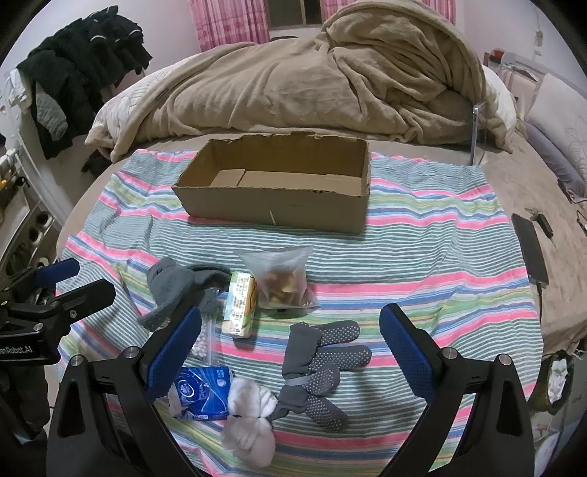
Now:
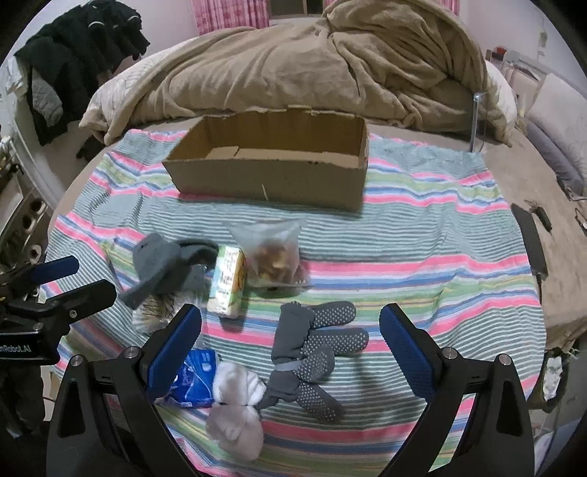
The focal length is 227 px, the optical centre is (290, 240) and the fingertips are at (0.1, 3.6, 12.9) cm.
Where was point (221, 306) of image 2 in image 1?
[235, 328]
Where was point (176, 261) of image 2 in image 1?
[190, 286]
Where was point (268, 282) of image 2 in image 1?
[278, 305]
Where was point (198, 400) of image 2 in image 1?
[213, 413]
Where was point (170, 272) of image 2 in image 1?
[184, 297]
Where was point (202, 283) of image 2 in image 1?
[215, 306]
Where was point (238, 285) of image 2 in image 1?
[250, 308]
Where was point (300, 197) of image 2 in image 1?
[306, 222]
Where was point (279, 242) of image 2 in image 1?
[287, 269]
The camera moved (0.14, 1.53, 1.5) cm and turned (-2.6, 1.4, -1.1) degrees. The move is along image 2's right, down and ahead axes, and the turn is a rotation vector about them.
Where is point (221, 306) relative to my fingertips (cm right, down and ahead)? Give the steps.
In image 1: (235, 328)
Lens distortion: too large to triangulate
Depth ≈ 18.3 cm
Right of the camera ≈ -6.0 cm
Down from the camera ≈ 5.7 cm
Offset = (right, down, depth) - fingertips = (-6.0, 5.7, 18.3) - (0.1, 3.6, 12.9) = (-6.1, 2.1, 5.4) cm
Between the fingers? no
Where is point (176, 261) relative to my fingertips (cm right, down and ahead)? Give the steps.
In image 1: (190, 286)
Lens distortion: too large to triangulate
Depth ≈ 19.1 cm
Right of the camera ≈ -10.6 cm
Down from the camera ≈ 2.0 cm
Offset = (right, down, depth) - fingertips = (-10.6, 2.0, 19.1) - (0.1, 3.6, 12.9) = (-10.7, -1.6, 6.2) cm
Between the fingers? no
